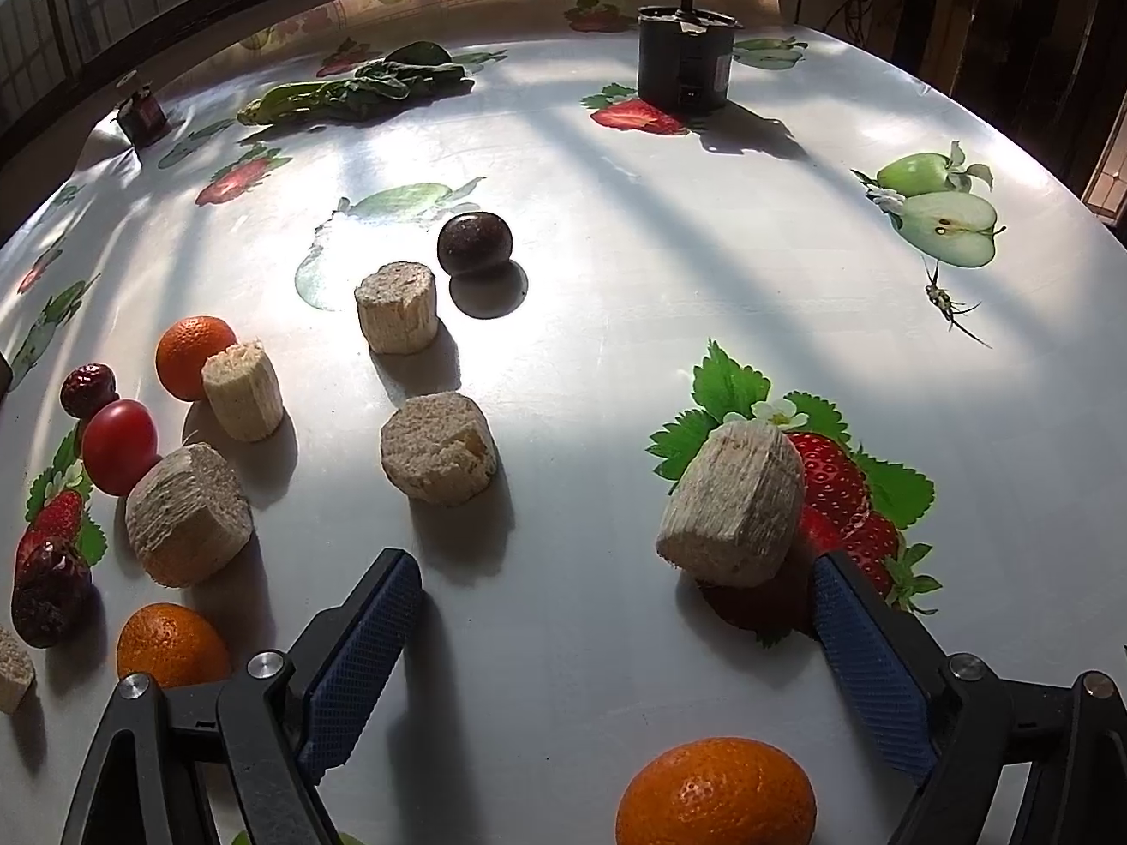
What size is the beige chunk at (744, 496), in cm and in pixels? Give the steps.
Actual span ≈ 3.6 cm
Endpoints: (698, 578), (781, 432)
Apparent span = sqrt((781 - 698)^2 + (578 - 432)^2) = 168 px
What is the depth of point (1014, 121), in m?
0.840
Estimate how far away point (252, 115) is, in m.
0.290
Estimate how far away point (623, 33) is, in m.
0.404
